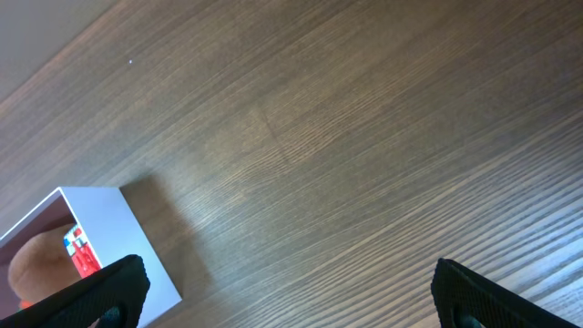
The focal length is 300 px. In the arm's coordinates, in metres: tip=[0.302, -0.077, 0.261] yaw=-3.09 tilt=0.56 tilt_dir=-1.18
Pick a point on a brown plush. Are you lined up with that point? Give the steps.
Brown plush: at (43, 272)
Spot straight below the gripper: (335, 214)
Gap right in the image ≈ -0.352 m
Gap up in the image ≈ -0.077 m
Image right, in the arm's axes = (cos(yaw), sin(yaw)) = (cos(-3.09), sin(-3.09)) = (-0.999, -0.052)
Image up, in the arm's axes = (-sin(yaw), cos(yaw)) = (0.052, -0.999)
Move = gap right · image right + gap up · image up = -0.352 · (-0.999, -0.052) + (-0.077) · (0.052, -0.999) = (0.348, 0.095) m
Goal = tip + move = (0.302, -0.077) + (0.348, 0.095) = (0.650, 0.018) m
Distance to move = √(0.348² + 0.095²) = 0.361 m
Lined up (within 0.02 m)? 0.361 ≥ 0.02, so no
